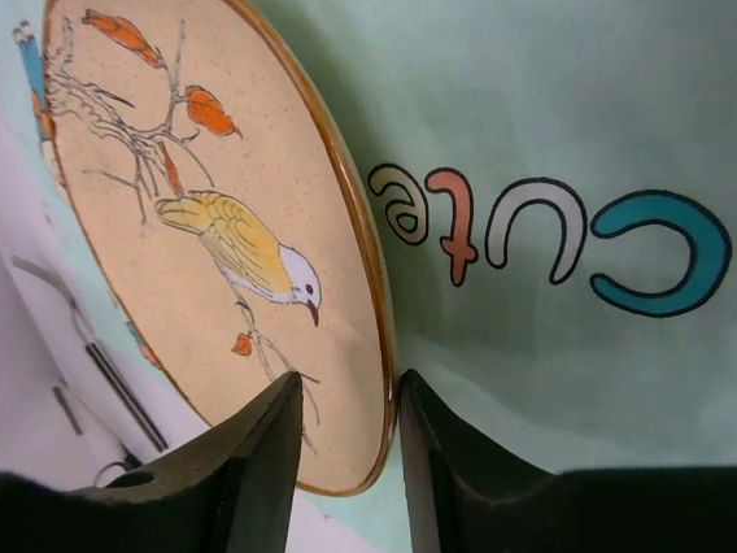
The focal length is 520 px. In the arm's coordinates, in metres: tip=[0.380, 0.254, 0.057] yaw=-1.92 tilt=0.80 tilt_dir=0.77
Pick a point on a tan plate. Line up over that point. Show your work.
Tan plate: at (214, 188)
Where the gripper would land: (381, 358)
Error right in the picture ≈ -0.079 m
Error up in the picture ≈ 0.037 m
Picture right, in the arm's axes = (cos(yaw), sin(yaw)) = (cos(-1.92), sin(-1.92)) = (-0.342, -0.940)
Picture up, in the arm's axes = (-sin(yaw), cos(yaw)) = (0.940, -0.342)
Move = error right × picture right + error up × picture up = -0.079 × (-0.342, -0.940) + 0.037 × (0.940, -0.342) = (0.062, 0.062) m
Target = tip + move = (0.380, 0.254) + (0.062, 0.062) = (0.442, 0.316) m
Distance to move = √(0.062² + 0.062²) = 0.088 m
Lined up already (within 0.02 m)? 0.088 ≥ 0.02, so no
